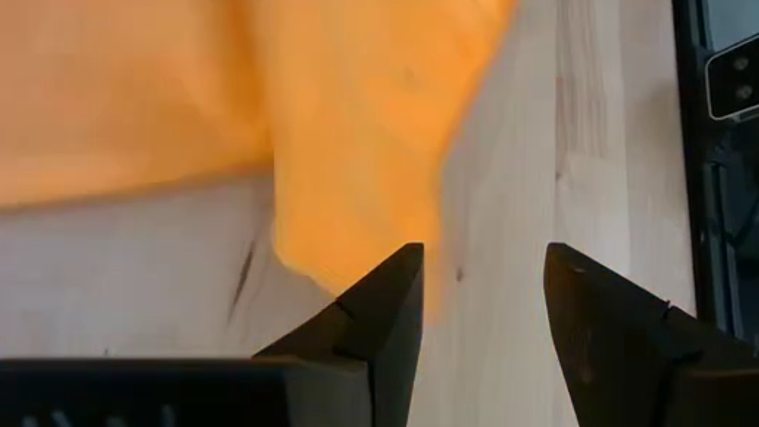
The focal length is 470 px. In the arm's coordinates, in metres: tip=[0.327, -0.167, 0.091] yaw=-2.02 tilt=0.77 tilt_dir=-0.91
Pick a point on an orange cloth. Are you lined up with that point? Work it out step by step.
Orange cloth: pixel (366, 105)
Where the gripper would land if lowered straight down: (376, 297)
Gap right in the image ~ -0.011 m
Gap up in the image ~ 0.080 m
Image right, in the arm's axes = (cos(yaw), sin(yaw)) = (cos(-2.02), sin(-2.02)) = (-0.434, -0.901)
Image up, in the arm's axes = (-sin(yaw), cos(yaw)) = (0.901, -0.434)
Move = gap right * image right + gap up * image up = -0.011 * (-0.434, -0.901) + 0.080 * (0.901, -0.434) = (0.077, -0.025) m
Goal = tip + move = (0.327, -0.167) + (0.077, -0.025) = (0.404, -0.192) m
Length of the move = sqrt(0.077**2 + (-0.025)**2) = 0.081 m
Lined up (within 0.02 m)? 0.081 >= 0.02, so no
